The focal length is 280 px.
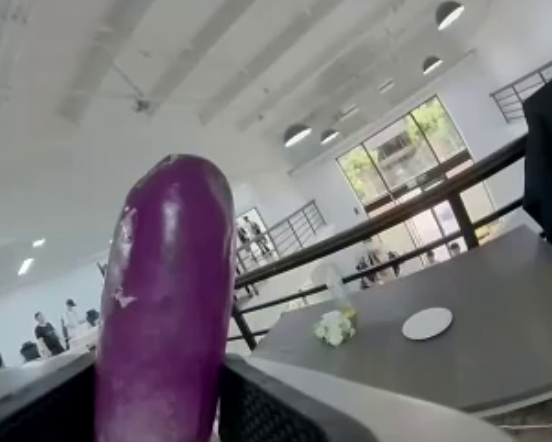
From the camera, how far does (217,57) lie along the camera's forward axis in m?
3.768

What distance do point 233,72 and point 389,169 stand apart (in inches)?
187.17

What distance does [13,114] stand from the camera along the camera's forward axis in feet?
6.335

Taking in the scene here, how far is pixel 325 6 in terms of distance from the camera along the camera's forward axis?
3834 millimetres

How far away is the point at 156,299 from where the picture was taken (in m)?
0.072

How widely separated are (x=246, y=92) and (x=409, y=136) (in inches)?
169.73

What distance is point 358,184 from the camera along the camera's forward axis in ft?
24.975

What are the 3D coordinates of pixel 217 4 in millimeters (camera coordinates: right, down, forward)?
(-495, -2637, 2898)

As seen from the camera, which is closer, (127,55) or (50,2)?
(50,2)

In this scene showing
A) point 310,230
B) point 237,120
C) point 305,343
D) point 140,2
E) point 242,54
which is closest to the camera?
point 305,343

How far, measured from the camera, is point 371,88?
6337 mm

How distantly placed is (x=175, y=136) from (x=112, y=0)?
266.5 centimetres

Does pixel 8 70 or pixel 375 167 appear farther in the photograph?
pixel 375 167

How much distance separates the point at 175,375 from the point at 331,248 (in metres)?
1.449

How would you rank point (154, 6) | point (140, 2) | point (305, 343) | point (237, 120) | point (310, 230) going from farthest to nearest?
point (310, 230), point (237, 120), point (154, 6), point (140, 2), point (305, 343)

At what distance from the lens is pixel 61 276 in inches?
201.90

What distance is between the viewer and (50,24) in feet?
5.127

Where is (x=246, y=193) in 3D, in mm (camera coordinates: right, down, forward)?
(-618, -603, 6161)

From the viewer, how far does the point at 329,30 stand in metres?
4.468

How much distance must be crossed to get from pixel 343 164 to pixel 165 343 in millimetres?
7948

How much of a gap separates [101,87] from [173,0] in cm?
135.6

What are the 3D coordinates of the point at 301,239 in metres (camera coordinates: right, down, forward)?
(0.600, 0.421, 6.765)

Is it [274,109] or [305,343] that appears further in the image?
[274,109]
